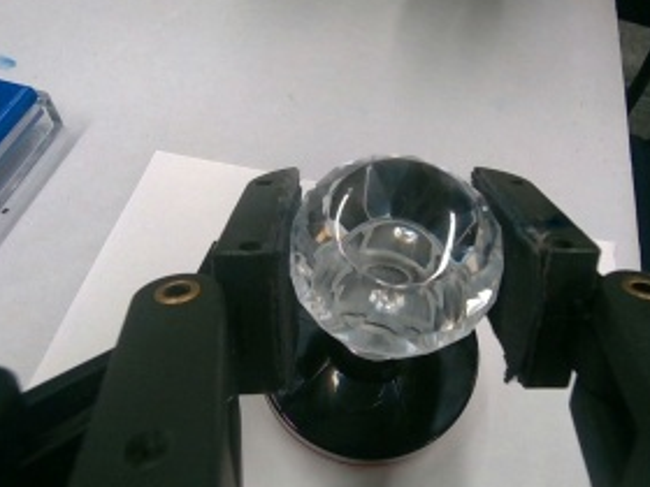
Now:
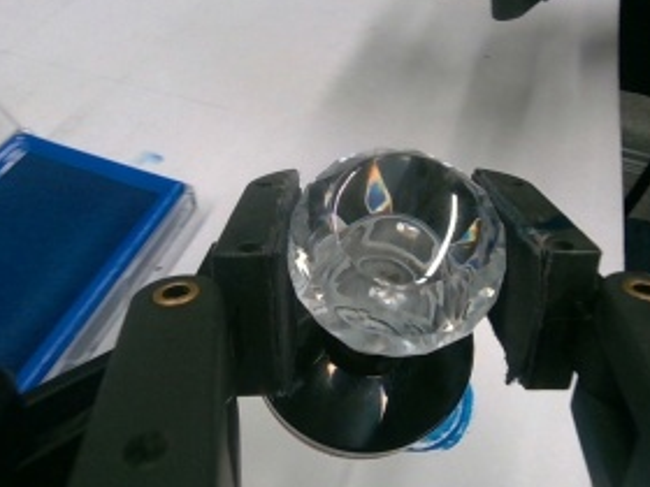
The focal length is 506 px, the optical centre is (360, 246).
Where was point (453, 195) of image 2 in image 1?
moved
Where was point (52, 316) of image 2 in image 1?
out of view
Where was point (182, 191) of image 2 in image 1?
[32, 99]
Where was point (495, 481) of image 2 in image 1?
[484, 471]
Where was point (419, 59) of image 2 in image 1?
out of view
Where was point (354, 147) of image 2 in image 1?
[281, 41]
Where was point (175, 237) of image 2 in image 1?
[30, 167]
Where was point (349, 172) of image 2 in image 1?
moved
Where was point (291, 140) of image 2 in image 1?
[197, 35]
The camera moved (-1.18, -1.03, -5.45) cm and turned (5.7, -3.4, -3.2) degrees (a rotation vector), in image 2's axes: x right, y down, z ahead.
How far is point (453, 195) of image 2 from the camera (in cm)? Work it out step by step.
Same point in image 1: it moved, so can't triangulate
Depth ≈ 8.7 cm
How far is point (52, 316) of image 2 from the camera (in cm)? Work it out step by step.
Same point in image 1: out of view, so can't triangulate
Depth ≈ 17.6 cm
